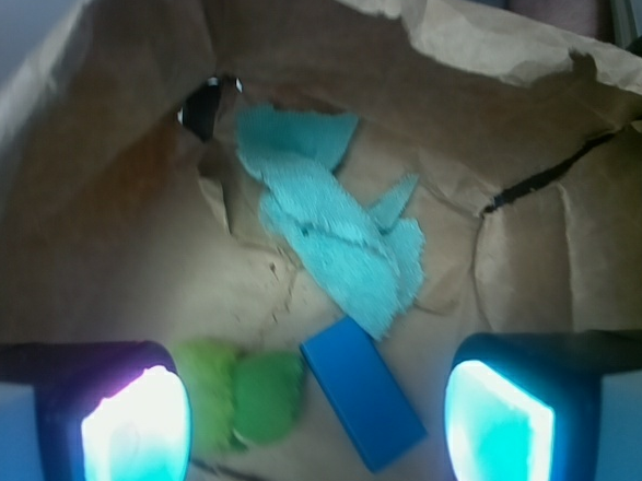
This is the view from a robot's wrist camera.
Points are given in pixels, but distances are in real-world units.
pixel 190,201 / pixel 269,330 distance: 8.4 cm.
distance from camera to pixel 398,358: 18.3 cm.
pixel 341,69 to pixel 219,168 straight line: 8.2 cm.
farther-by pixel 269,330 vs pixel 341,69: 3.2 cm.
